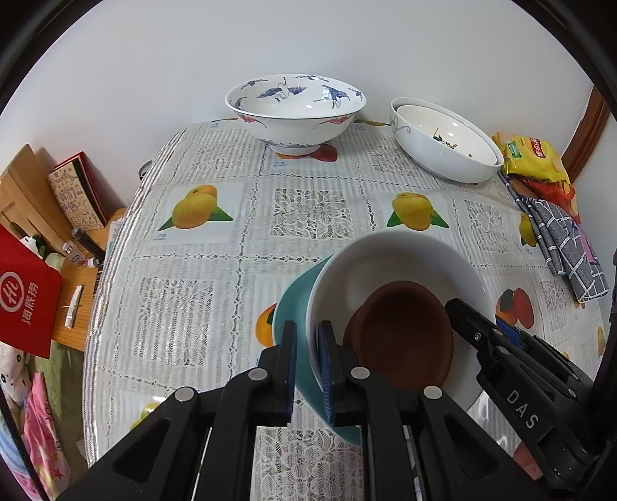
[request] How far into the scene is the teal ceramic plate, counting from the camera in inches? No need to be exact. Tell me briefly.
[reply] The camera is separated from the teal ceramic plate by 6 inches.
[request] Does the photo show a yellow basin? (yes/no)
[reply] no
